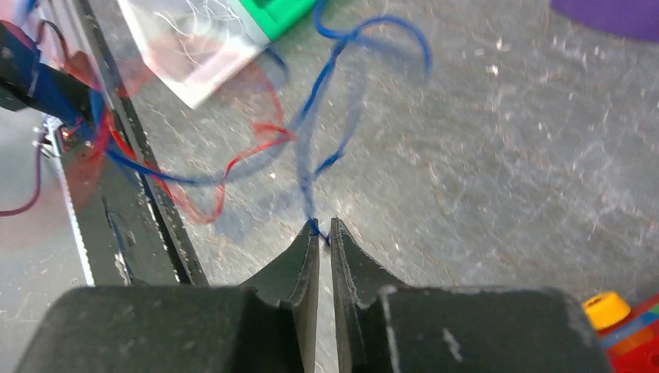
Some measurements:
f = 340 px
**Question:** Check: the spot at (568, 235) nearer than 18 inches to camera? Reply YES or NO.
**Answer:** YES

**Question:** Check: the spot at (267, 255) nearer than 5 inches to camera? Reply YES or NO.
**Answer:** NO

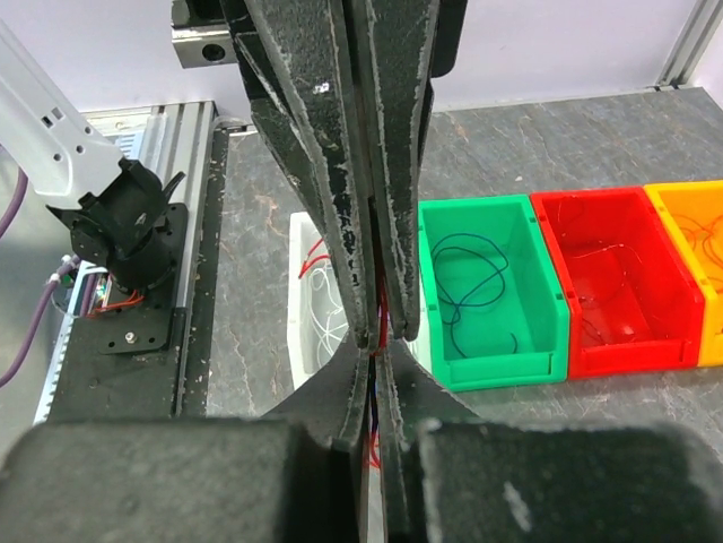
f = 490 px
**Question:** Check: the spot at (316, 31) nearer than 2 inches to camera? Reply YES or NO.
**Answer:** NO

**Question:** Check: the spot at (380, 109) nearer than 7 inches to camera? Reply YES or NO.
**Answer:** YES

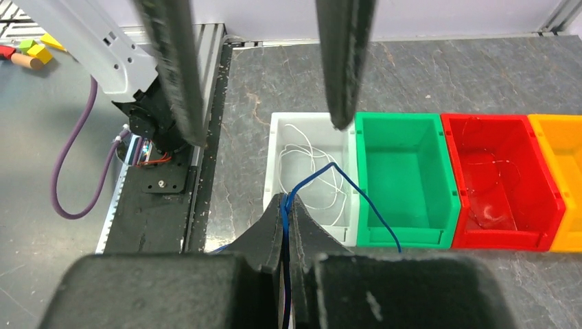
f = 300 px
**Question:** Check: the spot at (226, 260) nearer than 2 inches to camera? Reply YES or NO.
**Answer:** YES

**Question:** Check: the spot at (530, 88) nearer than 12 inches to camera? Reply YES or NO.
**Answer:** NO

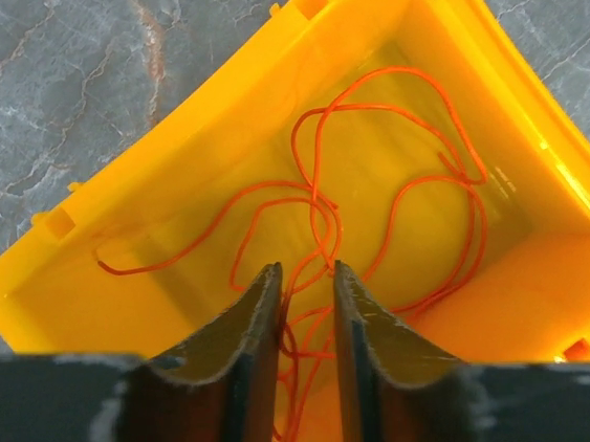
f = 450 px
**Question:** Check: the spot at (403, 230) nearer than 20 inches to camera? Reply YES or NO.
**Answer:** YES

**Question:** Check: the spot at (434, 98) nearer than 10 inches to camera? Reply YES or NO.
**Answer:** YES

